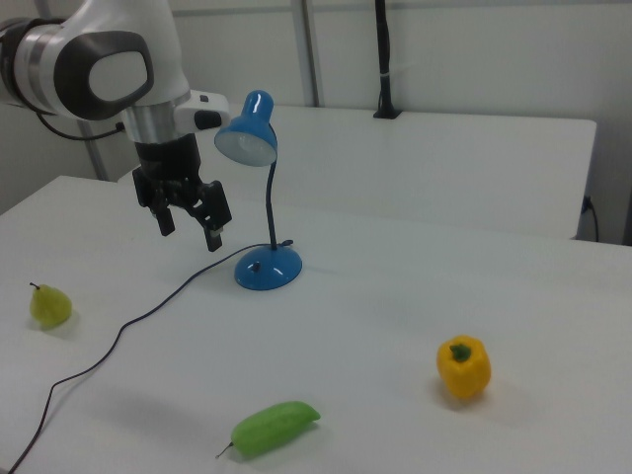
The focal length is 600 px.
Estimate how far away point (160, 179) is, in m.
0.753
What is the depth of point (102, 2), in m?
0.624
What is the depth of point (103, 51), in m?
0.603
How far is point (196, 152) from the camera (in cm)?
76.7
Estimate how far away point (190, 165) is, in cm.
75.8
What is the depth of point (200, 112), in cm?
71.9
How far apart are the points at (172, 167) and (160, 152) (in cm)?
2.4
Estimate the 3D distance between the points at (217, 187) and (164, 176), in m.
0.067
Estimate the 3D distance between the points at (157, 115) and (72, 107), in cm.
11.1
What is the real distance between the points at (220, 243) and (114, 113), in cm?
23.8
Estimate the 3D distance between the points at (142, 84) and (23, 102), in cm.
13.6
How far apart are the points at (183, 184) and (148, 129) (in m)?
0.090
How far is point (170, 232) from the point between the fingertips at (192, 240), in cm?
4.4
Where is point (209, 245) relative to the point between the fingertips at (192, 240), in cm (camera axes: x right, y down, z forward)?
3.2, 0.6, -3.9
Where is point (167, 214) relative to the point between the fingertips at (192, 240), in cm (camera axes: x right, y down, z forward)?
-3.7, -3.7, 0.9
